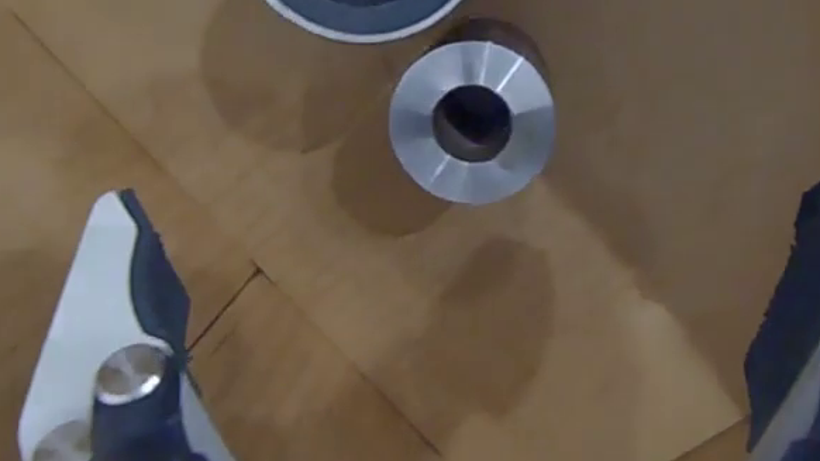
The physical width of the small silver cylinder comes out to four centimetres.
